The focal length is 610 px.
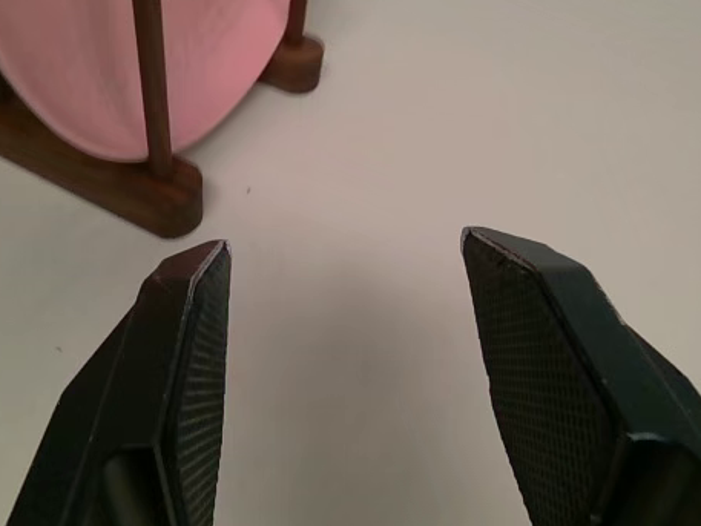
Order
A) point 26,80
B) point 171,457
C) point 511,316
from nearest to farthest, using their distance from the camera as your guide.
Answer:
point 171,457, point 511,316, point 26,80

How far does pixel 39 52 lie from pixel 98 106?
1.17 inches

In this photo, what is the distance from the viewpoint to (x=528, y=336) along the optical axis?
7.9 cm

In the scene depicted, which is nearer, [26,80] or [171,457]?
[171,457]

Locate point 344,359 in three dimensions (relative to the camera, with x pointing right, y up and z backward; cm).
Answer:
(-0.2, -2.7, -17.2)

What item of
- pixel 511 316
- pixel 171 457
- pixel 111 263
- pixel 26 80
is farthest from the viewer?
pixel 111 263

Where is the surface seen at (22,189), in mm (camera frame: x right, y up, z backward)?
(-124, 28, -216)

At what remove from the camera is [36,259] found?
19.8 cm

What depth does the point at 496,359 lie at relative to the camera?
0.092m

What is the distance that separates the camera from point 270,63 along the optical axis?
10.38 inches

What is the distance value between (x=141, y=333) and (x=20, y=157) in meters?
0.183

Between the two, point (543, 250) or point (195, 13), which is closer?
point (543, 250)

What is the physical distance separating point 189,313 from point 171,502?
21mm

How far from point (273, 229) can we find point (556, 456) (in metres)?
0.159

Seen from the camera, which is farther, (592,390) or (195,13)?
(195,13)

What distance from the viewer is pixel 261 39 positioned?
256mm

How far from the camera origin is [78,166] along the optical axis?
20.9cm

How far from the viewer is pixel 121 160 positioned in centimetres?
19.1

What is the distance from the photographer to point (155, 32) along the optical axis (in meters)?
0.169

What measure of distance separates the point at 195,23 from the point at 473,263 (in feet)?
0.569

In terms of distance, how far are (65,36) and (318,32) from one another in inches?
6.60

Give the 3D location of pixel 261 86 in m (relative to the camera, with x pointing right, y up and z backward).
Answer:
(-0.041, 0.081, -0.272)

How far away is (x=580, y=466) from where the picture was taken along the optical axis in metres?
0.069
